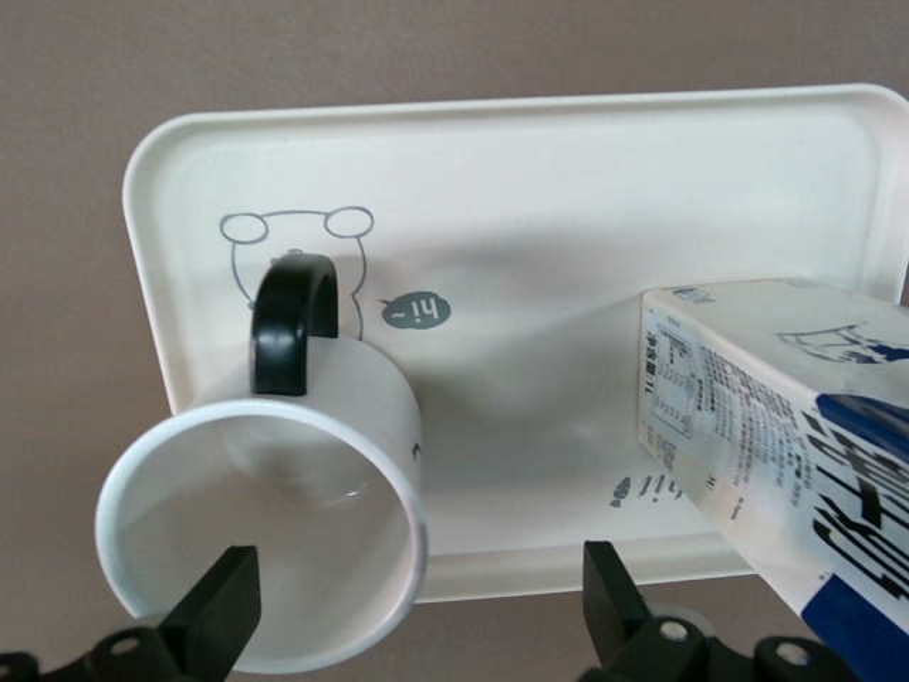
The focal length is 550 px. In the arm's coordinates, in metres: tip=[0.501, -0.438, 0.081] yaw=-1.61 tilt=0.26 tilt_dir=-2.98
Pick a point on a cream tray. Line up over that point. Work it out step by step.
Cream tray: at (568, 185)
Going straight down, the gripper lands at: (424, 552)
Offset right in the picture ~ 0.060 m
Offset up in the picture ~ 0.101 m
Picture right, in the arm's axes = (cos(yaw), sin(yaw)) = (cos(-1.61), sin(-1.61)) = (-0.039, -0.999)
Picture up, in the arm's axes = (-sin(yaw), cos(yaw)) = (0.999, -0.039)
Move = offset right * picture right + offset up * picture up = 0.060 * (-0.039, -0.999) + 0.101 * (0.999, -0.039) = (0.099, -0.064) m
Goal = tip + move = (0.501, -0.438) + (0.099, -0.064) = (0.600, -0.502) m
Length of the move = sqrt(0.099**2 + (-0.064)**2) = 0.118 m
Lined up to begin with (within 0.02 m)? 0.118 >= 0.02, so no
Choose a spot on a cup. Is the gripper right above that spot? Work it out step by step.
Cup: at (271, 539)
Going straight down, the gripper lands at: (424, 552)
Offset right in the picture ~ -0.063 m
Offset up in the picture ~ -0.031 m, after correcting for the viewing angle (in raw pixels, the point is above the landing spot)
Picture right, in the arm's axes = (cos(yaw), sin(yaw)) = (cos(-1.61), sin(-1.61)) = (-0.039, -0.999)
Picture up, in the arm's axes = (-sin(yaw), cos(yaw)) = (0.999, -0.039)
Move = offset right * picture right + offset up * picture up = -0.063 * (-0.039, -0.999) + (-0.031) * (0.999, -0.039) = (-0.029, 0.064) m
Goal = tip + move = (0.501, -0.438) + (-0.029, 0.064) = (0.472, -0.374) m
Length of the move = sqrt((-0.029)**2 + 0.064**2) = 0.070 m
Lined up (within 0.02 m)? 0.070 >= 0.02, so no
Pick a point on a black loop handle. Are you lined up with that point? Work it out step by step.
Black loop handle: at (294, 323)
Going straight down, the gripper lands at: (424, 552)
Offset right in the picture ~ -0.034 m
Offset up in the picture ~ 0.069 m
Picture right, in the arm's axes = (cos(yaw), sin(yaw)) = (cos(-1.61), sin(-1.61)) = (-0.039, -0.999)
Picture up, in the arm's axes = (-sin(yaw), cos(yaw)) = (0.999, -0.039)
Move = offset right * picture right + offset up * picture up = -0.034 * (-0.039, -0.999) + 0.069 * (0.999, -0.039) = (0.070, 0.031) m
Goal = tip + move = (0.501, -0.438) + (0.070, 0.031) = (0.571, -0.407) m
Length of the move = sqrt(0.070**2 + 0.031**2) = 0.077 m
Lined up (within 0.02 m)? 0.077 >= 0.02, so no
